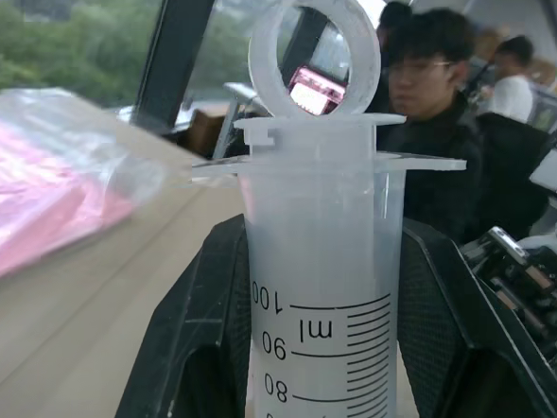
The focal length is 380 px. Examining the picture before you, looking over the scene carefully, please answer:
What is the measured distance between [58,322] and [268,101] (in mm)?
332

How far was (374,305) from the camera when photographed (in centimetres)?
7.8

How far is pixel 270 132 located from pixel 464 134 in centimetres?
93.8

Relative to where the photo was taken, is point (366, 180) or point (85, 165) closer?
point (366, 180)

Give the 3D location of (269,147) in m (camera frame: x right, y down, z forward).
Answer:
(-0.002, -0.013, 0.076)

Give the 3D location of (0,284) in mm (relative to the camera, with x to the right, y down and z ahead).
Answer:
(-247, 67, 328)

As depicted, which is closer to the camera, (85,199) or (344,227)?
(344,227)

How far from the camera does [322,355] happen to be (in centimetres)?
7.8

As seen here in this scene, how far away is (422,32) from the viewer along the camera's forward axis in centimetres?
84.5

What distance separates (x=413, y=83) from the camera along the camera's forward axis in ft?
2.86

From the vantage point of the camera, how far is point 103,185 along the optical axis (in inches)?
18.99

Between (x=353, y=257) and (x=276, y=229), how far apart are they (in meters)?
0.02

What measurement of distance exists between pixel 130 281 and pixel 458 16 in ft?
2.94

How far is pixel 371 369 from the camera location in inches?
3.15

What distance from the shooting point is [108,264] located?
40.4 centimetres

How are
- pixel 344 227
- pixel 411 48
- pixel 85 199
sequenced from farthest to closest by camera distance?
pixel 411 48
pixel 85 199
pixel 344 227

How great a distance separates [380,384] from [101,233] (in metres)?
0.42

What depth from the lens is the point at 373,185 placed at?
7.5 centimetres

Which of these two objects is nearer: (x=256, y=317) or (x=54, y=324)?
(x=256, y=317)

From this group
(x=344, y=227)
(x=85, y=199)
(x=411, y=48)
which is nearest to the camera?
(x=344, y=227)

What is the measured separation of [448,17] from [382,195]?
3.130 ft

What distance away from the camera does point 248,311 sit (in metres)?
0.08

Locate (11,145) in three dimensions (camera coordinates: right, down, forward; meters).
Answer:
(-0.333, -0.080, 0.459)
